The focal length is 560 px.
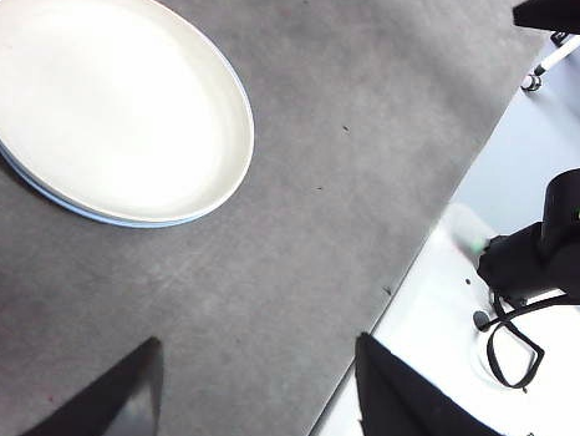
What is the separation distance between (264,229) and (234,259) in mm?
40

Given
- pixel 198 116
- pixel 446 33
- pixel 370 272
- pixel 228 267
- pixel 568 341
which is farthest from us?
pixel 446 33

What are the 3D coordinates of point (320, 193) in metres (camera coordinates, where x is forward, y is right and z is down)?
(0.495, 0.027, -0.021)

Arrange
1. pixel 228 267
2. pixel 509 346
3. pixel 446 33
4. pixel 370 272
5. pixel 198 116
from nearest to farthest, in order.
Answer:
pixel 228 267
pixel 198 116
pixel 370 272
pixel 509 346
pixel 446 33

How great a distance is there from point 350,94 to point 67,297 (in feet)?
1.122

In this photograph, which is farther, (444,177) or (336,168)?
(444,177)

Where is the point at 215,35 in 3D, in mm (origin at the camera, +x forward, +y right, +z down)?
(508, -67, -165)

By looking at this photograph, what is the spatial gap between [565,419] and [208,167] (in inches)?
15.57

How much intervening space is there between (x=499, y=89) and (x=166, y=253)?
500mm

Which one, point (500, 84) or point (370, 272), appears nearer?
point (370, 272)

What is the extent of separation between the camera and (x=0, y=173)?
0.358m

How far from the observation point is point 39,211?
14.22 inches

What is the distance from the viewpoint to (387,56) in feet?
2.039

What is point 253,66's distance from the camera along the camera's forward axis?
1.691ft

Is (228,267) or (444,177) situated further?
(444,177)

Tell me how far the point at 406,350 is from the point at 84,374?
259 mm

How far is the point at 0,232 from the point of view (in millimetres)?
343

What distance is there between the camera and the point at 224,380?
1.255ft

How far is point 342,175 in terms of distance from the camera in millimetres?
517

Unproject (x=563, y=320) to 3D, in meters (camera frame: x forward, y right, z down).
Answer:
(0.584, 0.273, 0.103)

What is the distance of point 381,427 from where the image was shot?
0.102m

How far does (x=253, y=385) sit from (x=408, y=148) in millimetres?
301

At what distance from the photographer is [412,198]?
55.1cm
